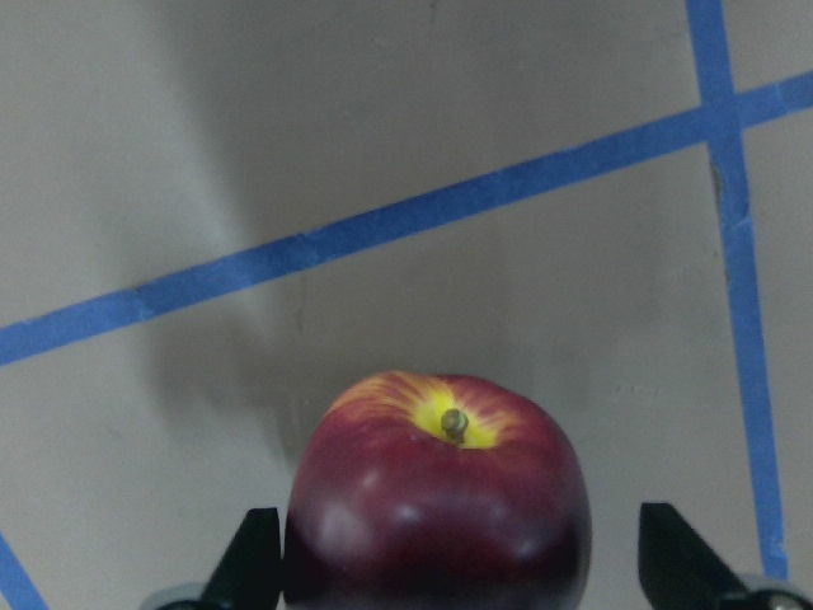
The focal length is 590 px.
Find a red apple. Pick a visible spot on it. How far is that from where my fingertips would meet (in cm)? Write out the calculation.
Where the fingertips would meet: pixel (455, 518), depth ≈ 16.0 cm
Red apple: pixel (438, 496), depth ≈ 12.3 cm
Ahead = object depth - fingertip depth = 12.3 - 16.0 = -3.7 cm
Right of the fingertips ≈ -0.6 cm
Down from the fingertips ≈ -1.8 cm
Total distance = √(ahead² + right² + down²) = √((-3.7)² + (-0.6)² + (-1.8)²) = 4.2 cm
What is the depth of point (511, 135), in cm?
15.7
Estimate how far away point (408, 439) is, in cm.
13.1
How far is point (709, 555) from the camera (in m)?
0.117
